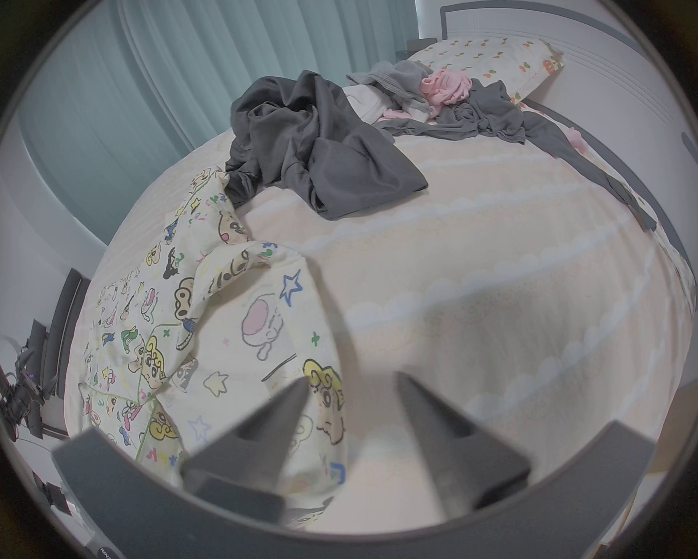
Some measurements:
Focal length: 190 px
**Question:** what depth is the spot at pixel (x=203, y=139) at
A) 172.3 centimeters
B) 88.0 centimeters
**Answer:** B) 88.0 centimeters

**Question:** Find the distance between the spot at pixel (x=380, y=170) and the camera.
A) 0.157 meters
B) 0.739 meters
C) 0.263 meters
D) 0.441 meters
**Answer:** A) 0.157 meters

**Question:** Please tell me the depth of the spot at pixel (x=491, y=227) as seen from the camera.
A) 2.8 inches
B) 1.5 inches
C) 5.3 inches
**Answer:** C) 5.3 inches

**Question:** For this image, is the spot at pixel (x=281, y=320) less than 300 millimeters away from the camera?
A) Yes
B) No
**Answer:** A) Yes

